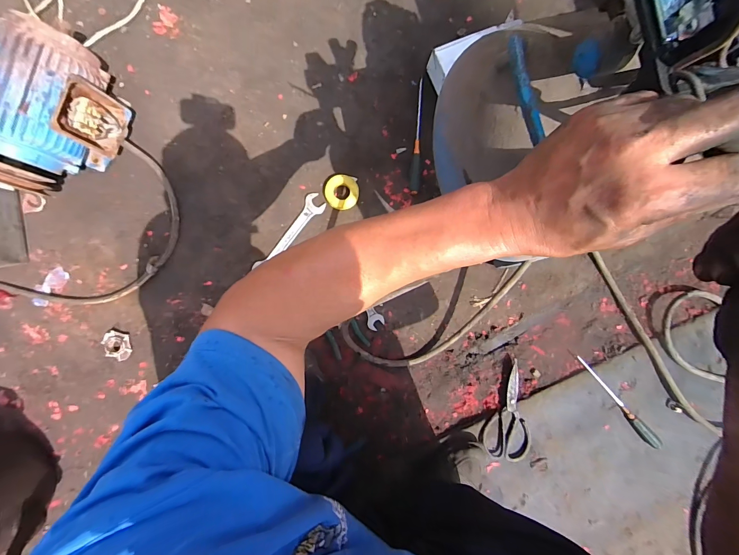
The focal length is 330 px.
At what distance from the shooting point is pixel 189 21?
2.323 feet

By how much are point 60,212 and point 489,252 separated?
866 millimetres

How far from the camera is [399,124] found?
2.446 feet

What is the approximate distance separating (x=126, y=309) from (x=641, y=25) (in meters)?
0.860

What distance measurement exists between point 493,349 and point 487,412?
0.433ft

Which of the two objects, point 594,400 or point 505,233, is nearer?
point 505,233

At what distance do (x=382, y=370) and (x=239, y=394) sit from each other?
50.5cm

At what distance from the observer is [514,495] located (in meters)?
0.701

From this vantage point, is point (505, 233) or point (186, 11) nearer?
point (505, 233)

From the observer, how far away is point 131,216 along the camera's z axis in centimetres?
68.8

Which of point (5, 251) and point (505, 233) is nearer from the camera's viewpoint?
point (505, 233)

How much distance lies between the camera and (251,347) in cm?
26.4

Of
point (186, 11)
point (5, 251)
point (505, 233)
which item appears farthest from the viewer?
point (186, 11)

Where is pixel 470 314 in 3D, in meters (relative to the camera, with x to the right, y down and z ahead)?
(0.222, 0.082, 0.726)

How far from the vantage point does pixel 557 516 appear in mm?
688

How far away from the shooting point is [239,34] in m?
0.716

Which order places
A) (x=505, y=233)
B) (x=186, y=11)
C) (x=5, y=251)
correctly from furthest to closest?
(x=186, y=11), (x=5, y=251), (x=505, y=233)

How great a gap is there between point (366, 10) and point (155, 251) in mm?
711

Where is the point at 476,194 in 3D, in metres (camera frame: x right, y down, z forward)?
(0.079, -0.062, 0.243)

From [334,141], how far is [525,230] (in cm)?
61.3

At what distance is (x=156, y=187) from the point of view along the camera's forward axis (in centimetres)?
68.3

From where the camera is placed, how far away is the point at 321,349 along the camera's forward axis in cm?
69.9

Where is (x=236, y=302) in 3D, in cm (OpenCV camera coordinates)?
(-11.4, 2.2, 28.2)
